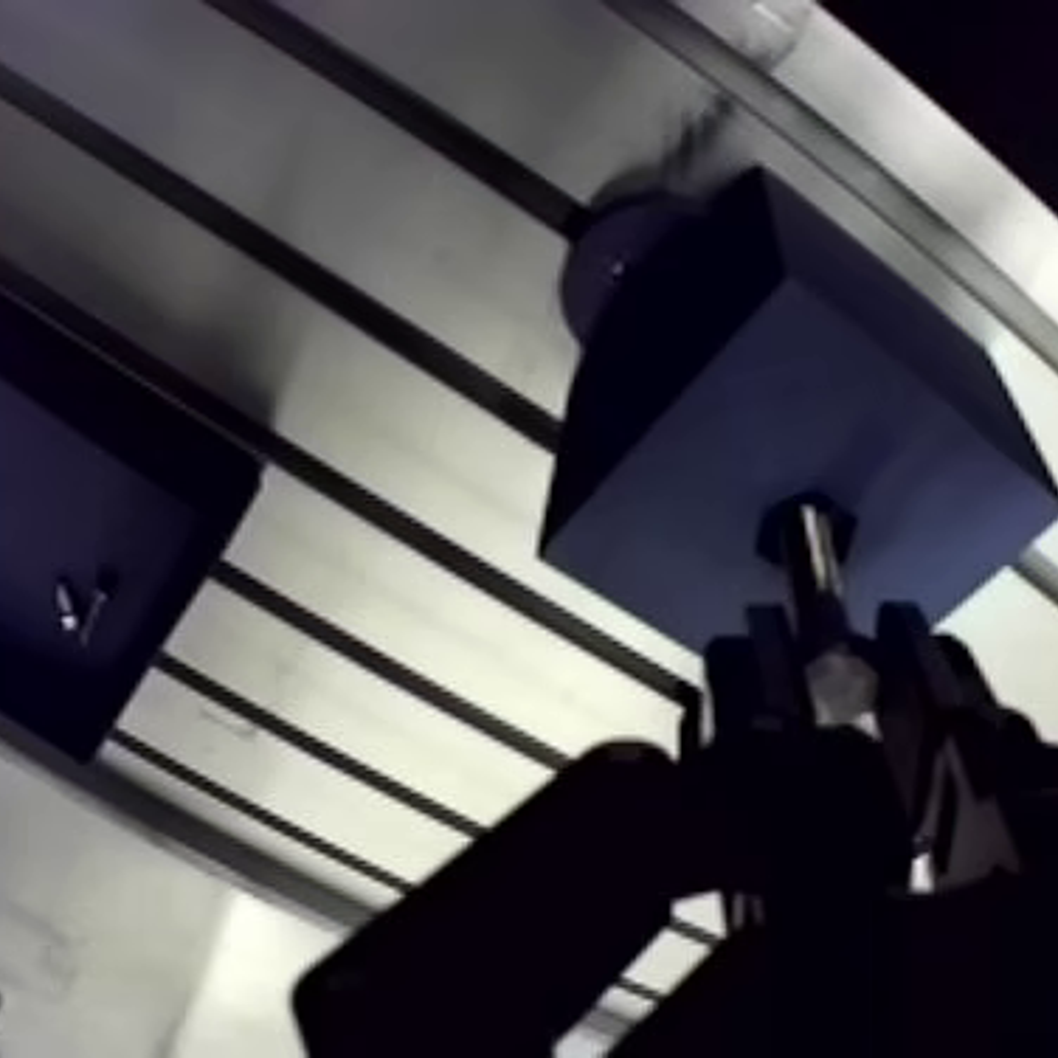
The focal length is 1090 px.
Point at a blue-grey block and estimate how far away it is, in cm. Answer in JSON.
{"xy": [783, 381], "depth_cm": 18.6}
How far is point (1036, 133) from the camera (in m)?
1.103
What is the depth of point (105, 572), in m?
0.299
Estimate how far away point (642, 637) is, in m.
0.314
